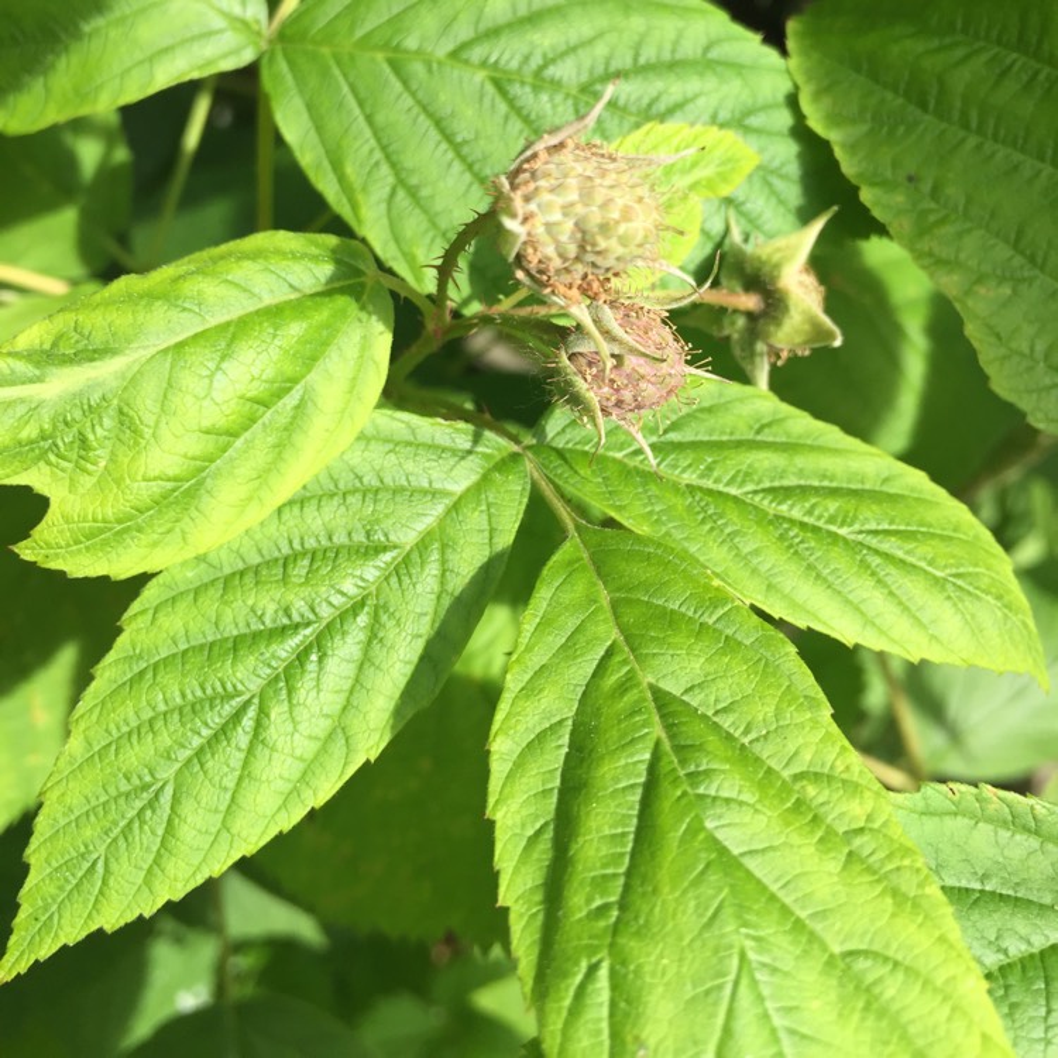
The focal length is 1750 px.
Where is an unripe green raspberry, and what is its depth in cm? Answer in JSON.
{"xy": [580, 217], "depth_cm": 14.7}
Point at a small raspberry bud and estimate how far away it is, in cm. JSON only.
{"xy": [779, 298], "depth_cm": 18.1}
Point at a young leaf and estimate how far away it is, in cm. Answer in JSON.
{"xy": [809, 526], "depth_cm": 16.7}
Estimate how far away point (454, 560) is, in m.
0.161
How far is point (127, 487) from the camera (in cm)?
15.0
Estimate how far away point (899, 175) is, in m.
0.188
